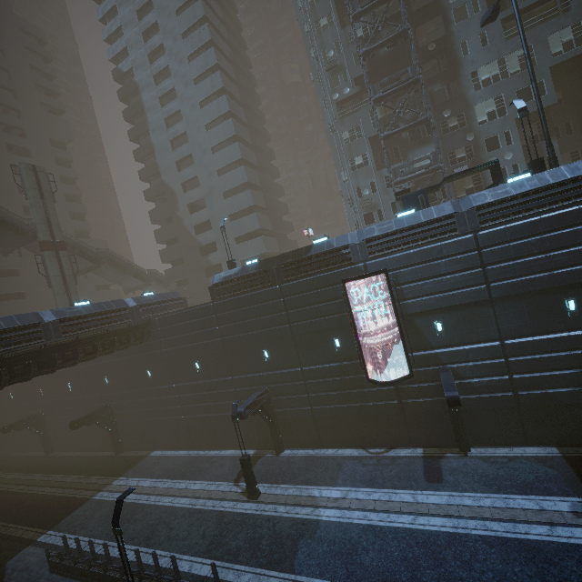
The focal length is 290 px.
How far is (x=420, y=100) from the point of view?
2697cm

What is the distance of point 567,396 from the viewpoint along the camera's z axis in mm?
14805

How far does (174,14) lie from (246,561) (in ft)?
181

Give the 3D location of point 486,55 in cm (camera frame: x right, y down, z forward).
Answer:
(1732, -2096, 2584)

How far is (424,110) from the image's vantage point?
88.0 ft

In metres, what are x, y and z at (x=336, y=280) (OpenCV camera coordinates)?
(2.89, -0.67, 18.70)

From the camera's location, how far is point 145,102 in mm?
40625

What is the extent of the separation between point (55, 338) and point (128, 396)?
458 inches

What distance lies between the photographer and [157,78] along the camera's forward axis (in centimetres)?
4016

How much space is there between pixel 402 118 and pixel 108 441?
43.2 meters

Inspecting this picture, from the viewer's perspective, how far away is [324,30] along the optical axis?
3091cm

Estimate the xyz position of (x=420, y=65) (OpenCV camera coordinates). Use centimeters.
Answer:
(1270, -2214, 2852)

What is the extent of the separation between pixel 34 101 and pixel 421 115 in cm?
5695

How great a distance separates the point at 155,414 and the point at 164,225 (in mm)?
26414

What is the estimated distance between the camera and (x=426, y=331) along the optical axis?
17203 mm

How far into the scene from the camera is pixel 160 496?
19.9m

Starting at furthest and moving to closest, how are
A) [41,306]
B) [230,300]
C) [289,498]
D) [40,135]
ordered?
[40,135], [41,306], [230,300], [289,498]

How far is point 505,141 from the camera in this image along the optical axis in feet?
85.3

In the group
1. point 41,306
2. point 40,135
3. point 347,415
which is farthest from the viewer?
point 40,135

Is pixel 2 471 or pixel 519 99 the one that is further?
pixel 2 471

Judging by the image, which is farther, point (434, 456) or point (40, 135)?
point (40, 135)

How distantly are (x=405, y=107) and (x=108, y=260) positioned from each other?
123ft
